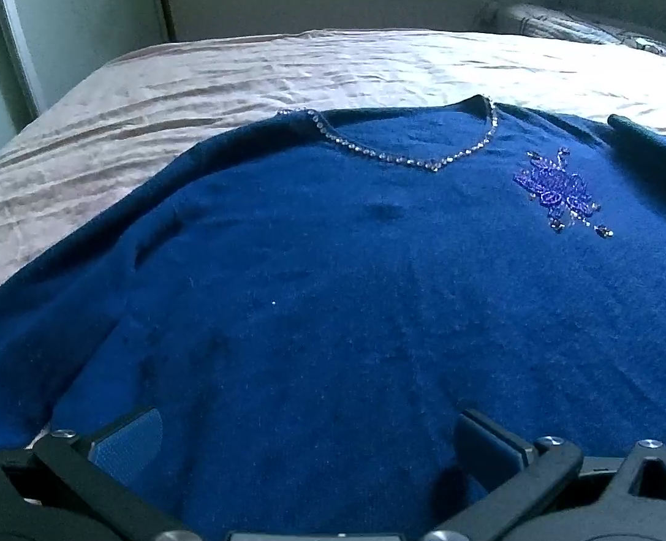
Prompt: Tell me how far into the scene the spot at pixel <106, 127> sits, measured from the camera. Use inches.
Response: 16.4 inches.

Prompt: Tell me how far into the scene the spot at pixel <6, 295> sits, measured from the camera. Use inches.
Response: 8.4 inches.

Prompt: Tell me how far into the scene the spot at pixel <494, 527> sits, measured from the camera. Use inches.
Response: 2.5 inches.

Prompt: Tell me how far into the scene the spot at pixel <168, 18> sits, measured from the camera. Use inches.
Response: 54.6 inches.

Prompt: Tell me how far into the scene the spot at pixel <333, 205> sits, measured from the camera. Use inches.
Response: 10.9 inches.

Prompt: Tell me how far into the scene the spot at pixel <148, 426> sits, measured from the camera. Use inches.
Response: 4.5 inches.

